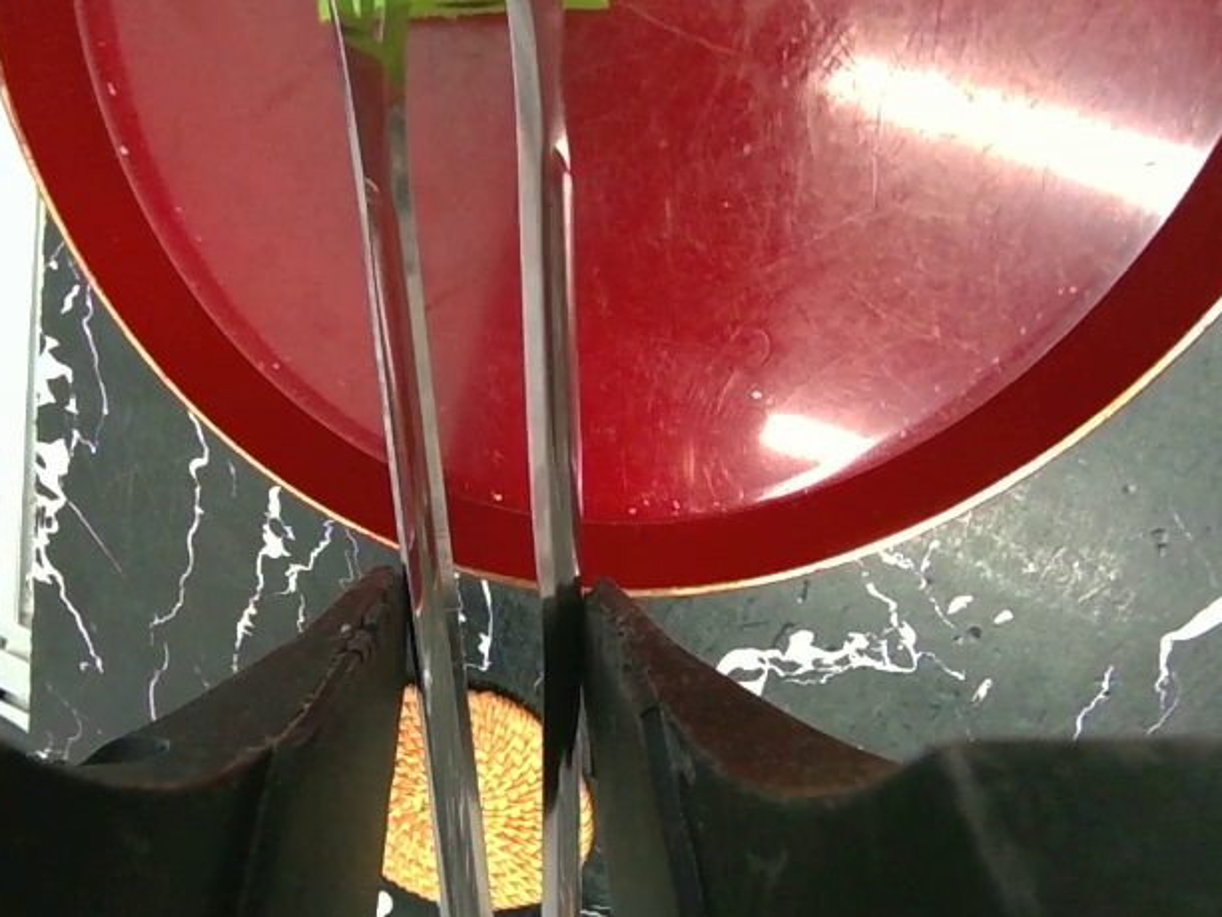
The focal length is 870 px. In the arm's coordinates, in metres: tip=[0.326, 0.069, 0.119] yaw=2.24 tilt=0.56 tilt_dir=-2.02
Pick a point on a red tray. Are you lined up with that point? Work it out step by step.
Red tray: pixel (933, 204)
Going straight down, the gripper lands at: (590, 425)
Error right in the image ≈ 0.077 m
Error up in the image ≈ 0.060 m
Image right, in the arm's axes = (cos(yaw), sin(yaw)) = (cos(2.24), sin(2.24)) = (-0.620, 0.784)
Image up, in the arm's axes = (-sin(yaw), cos(yaw)) = (-0.784, -0.620)
Move = error right × image right + error up × image up = 0.077 × (-0.620, 0.784) + 0.060 × (-0.784, -0.620) = (-0.095, 0.023) m
Target = tip + move = (0.326, 0.069) + (-0.095, 0.023) = (0.231, 0.092) m
Distance to move = √((-0.095)² + 0.023²) = 0.098 m
Lined up (within 0.02 m)? 0.098 ≥ 0.02, so no
